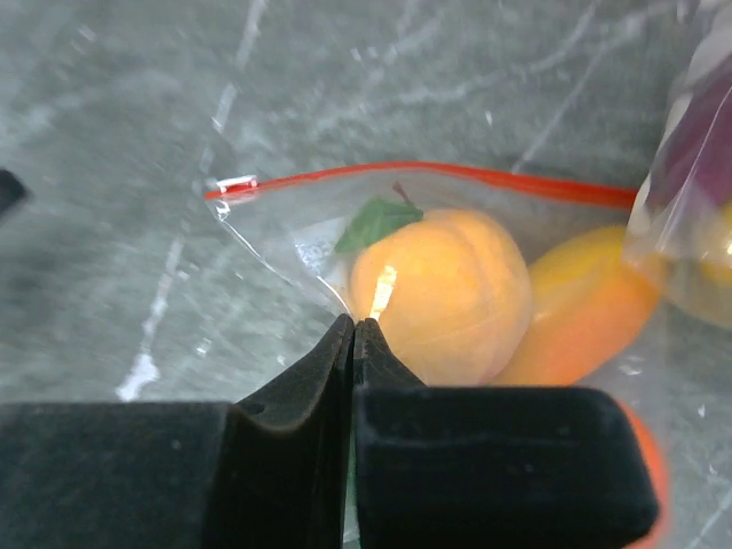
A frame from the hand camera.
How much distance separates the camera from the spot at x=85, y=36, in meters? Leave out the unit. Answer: 0.287
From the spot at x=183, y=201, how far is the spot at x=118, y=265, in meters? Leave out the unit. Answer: 0.057
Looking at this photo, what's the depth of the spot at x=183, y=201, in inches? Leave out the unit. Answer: 11.1
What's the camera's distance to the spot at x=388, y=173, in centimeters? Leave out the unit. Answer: 28.1
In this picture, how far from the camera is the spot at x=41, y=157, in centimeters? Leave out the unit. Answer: 28.4
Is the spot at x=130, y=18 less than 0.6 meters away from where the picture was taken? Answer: yes
